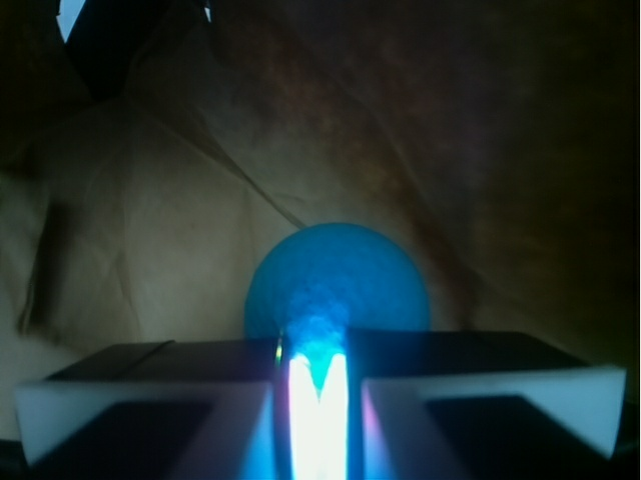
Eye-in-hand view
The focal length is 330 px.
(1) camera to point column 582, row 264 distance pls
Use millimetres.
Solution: Approx. 63 millimetres.
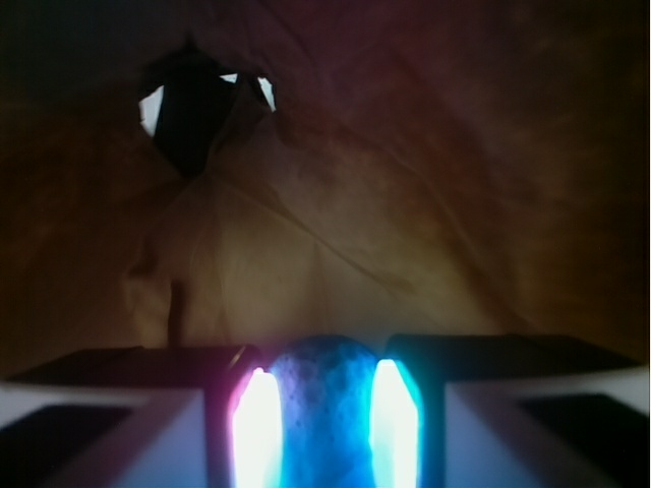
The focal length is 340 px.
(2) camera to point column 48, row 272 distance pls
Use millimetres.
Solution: Approx. 91 millimetres.
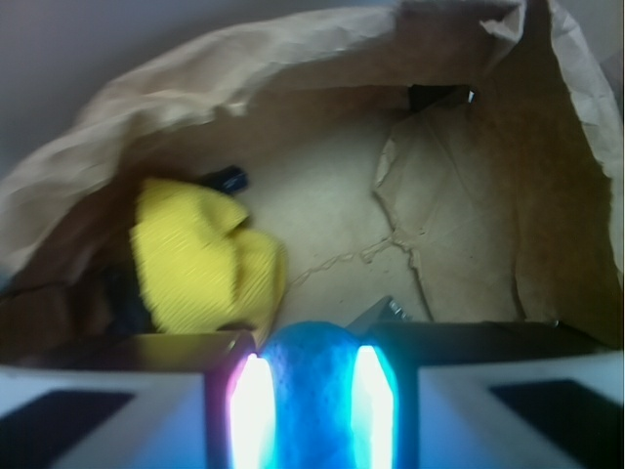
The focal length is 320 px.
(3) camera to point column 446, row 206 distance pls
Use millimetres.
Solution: Approx. 212 millimetres.
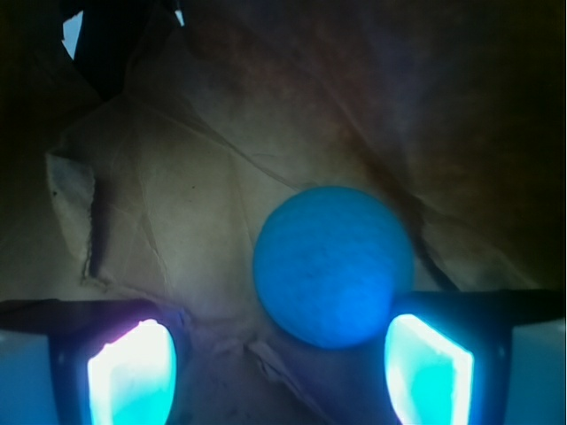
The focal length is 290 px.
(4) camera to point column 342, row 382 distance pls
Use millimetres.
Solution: Approx. 84 millimetres.
